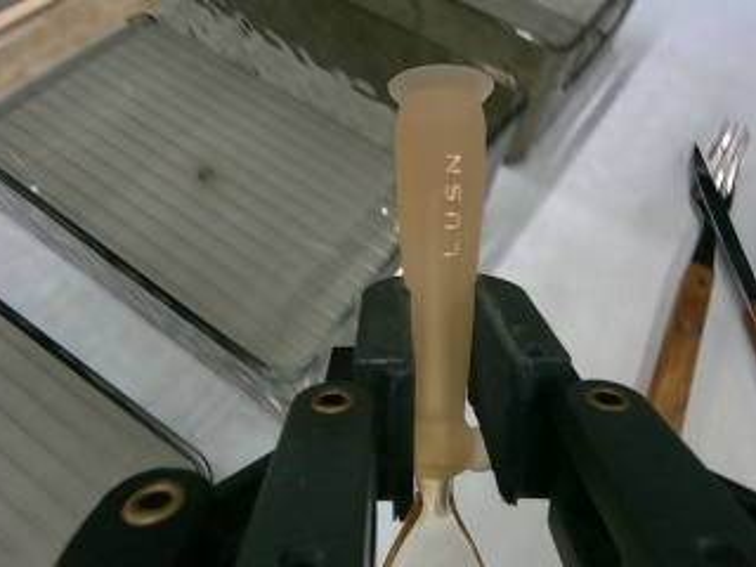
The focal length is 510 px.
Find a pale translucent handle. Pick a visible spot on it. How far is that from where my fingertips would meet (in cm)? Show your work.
Where the fingertips would meet: at (440, 317), depth ~ 11.4 cm
Pale translucent handle: at (440, 93), depth ~ 8.3 cm
Ahead = object depth - fingertip depth = 8.3 - 11.4 = -3.1 cm
Right of the fingertips ~ -0.3 cm
Down from the fingertips ~ -3.8 cm
Total distance = sqrt(ahead**2 + right**2 + down**2) = sqrt((-3.1)**2 + (-0.3)**2 + (-3.8)**2) = 4.9 cm
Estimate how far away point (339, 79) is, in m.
0.27
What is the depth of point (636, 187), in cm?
29.0
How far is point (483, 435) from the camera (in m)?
0.09
